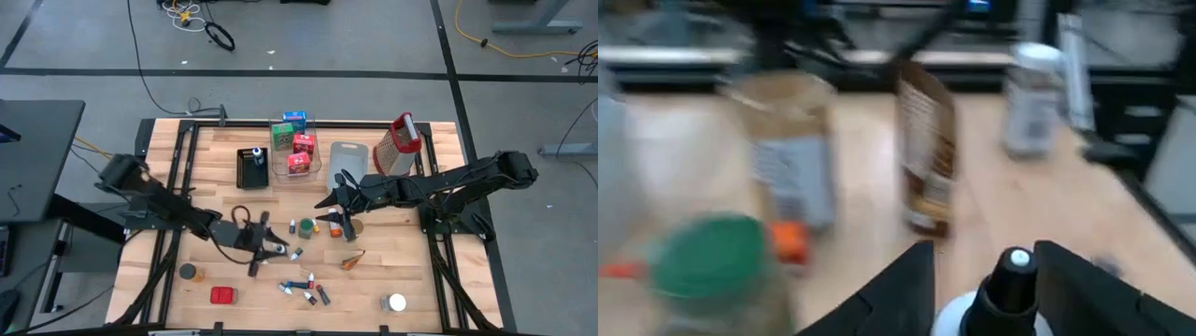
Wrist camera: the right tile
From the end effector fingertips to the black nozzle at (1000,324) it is 35 mm.
